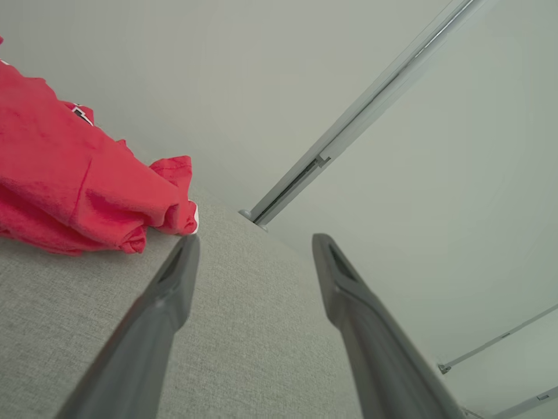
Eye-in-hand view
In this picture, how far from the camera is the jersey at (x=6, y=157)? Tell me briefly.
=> The depth is 14.9 cm.
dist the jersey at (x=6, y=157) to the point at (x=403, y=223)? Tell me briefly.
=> Close to 88.5 cm.
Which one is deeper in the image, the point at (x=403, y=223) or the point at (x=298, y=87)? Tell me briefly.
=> The point at (x=403, y=223).
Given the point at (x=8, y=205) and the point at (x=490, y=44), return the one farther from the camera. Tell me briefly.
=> The point at (x=490, y=44) sits farther back.
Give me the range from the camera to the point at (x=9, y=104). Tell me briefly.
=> Maybe 16.7 cm.
